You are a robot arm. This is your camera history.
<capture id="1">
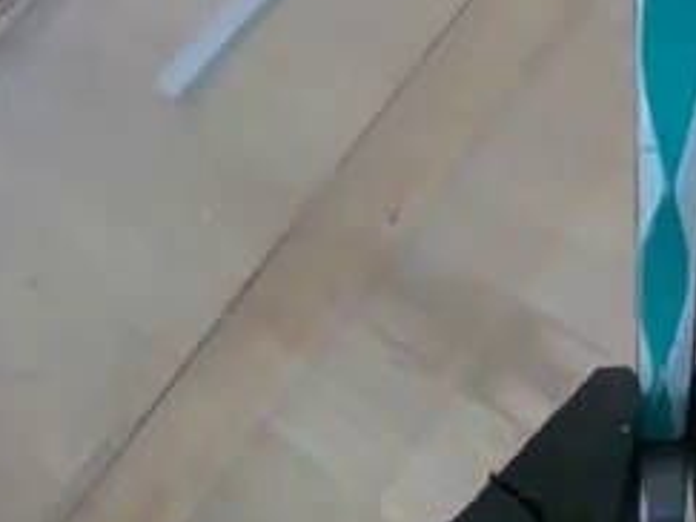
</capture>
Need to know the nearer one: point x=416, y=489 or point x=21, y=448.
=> point x=416, y=489
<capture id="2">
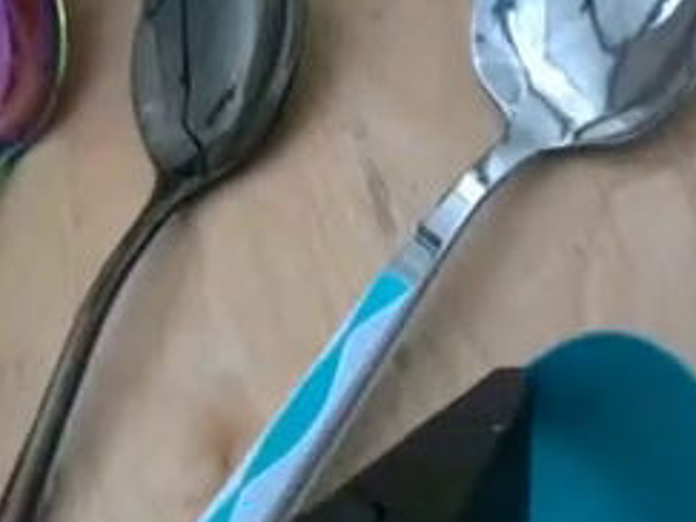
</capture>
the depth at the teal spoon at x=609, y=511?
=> 10.0 cm
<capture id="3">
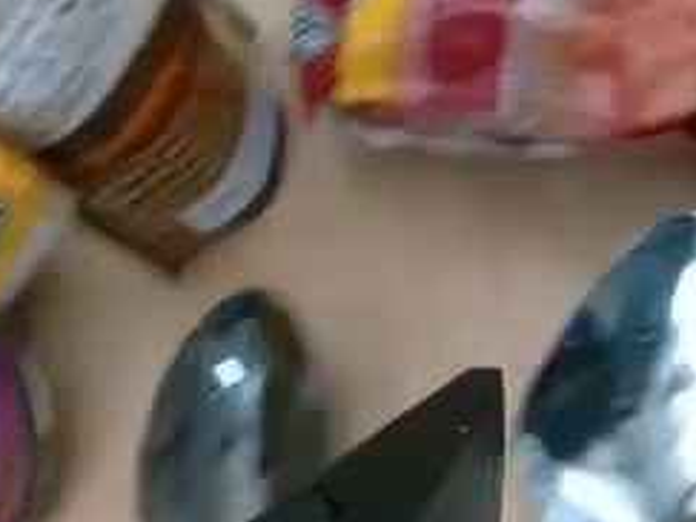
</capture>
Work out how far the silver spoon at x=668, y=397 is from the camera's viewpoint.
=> 13.0 cm
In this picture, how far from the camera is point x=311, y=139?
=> 20.6 cm
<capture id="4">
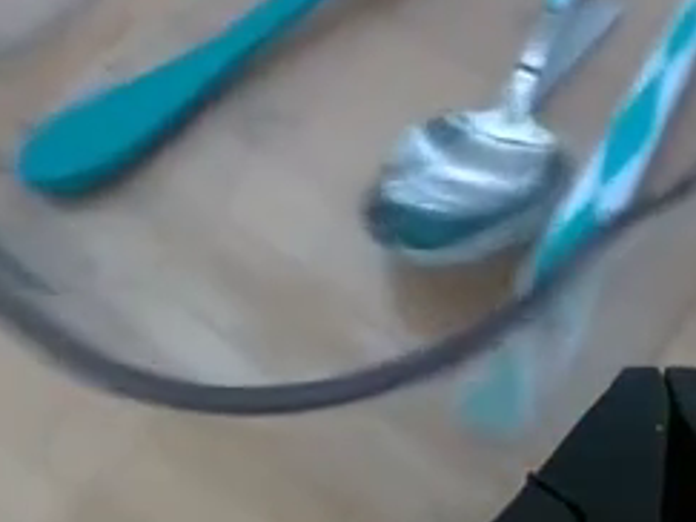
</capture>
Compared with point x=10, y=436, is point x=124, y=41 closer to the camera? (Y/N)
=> N
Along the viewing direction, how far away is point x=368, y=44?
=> 22.8 cm
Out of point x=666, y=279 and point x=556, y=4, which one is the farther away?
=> point x=556, y=4
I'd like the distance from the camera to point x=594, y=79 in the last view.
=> 20.1 cm
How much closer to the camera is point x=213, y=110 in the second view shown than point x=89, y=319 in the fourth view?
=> 4.8 cm
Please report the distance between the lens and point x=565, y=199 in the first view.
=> 17.6 cm
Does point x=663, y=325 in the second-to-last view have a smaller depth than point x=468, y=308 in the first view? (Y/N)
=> Y
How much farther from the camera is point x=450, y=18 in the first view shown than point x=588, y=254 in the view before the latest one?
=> 4.6 cm
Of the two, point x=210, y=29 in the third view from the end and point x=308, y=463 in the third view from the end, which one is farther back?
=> point x=210, y=29 in the third view from the end
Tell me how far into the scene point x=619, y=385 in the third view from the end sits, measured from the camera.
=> 10.2 cm
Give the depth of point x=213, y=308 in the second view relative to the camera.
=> 15.8 cm
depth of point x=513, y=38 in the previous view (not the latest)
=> 14.7 cm
